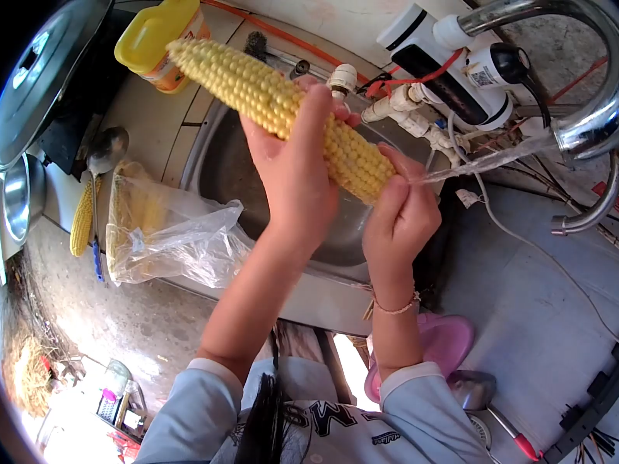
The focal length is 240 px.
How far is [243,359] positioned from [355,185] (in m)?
0.221

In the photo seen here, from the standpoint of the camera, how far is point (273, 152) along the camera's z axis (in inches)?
6.16

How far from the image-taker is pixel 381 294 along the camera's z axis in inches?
9.30

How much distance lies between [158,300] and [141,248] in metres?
1.155

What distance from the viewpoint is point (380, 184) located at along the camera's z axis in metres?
0.176

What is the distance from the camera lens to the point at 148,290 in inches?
46.97

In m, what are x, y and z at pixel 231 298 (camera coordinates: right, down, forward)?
(-0.078, 0.064, 0.220)

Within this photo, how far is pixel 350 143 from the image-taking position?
0.517 feet

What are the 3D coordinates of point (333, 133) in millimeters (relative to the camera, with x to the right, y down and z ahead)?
(15, -66, 150)

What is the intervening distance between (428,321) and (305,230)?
51.8 centimetres

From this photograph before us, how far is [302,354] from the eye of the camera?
48.1cm

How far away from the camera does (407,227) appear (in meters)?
0.175

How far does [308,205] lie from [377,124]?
15.75 inches

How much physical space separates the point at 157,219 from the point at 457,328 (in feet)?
2.759

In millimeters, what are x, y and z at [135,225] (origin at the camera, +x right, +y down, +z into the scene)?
(-338, -16, 370)

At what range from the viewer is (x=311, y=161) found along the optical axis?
13.9 centimetres

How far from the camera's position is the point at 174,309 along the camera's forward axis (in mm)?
1205
